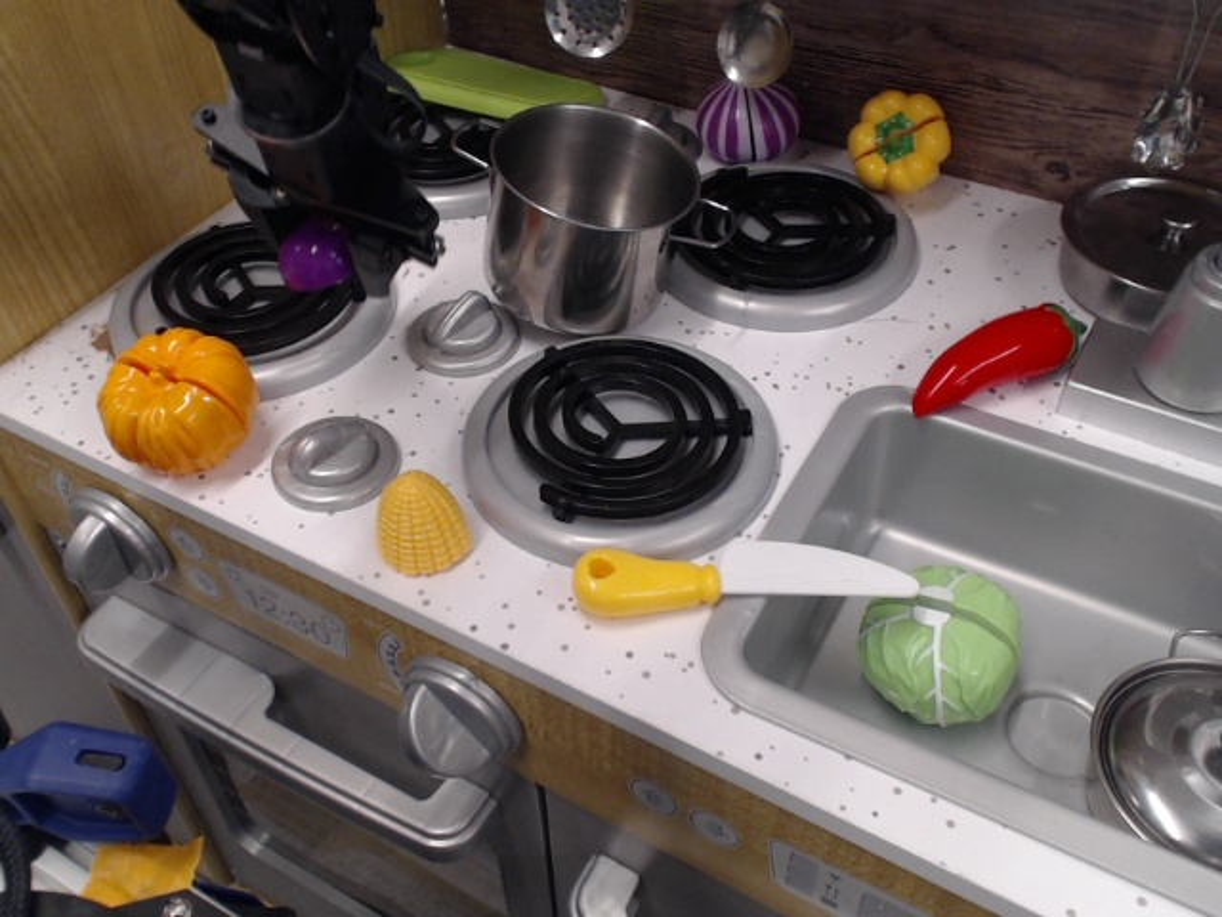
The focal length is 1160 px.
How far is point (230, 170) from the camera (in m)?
0.446
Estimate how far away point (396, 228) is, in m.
0.442
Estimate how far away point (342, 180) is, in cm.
42.9
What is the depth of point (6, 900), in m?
0.270
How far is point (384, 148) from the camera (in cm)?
43.7
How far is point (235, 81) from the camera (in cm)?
37.6
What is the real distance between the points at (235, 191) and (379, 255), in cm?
6.4
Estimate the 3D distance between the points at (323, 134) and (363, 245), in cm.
5.9
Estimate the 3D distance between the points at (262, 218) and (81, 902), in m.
0.278
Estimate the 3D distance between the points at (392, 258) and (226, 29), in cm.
11.6
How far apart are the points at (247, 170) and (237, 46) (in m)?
0.094
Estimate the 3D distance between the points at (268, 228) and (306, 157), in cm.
7.6
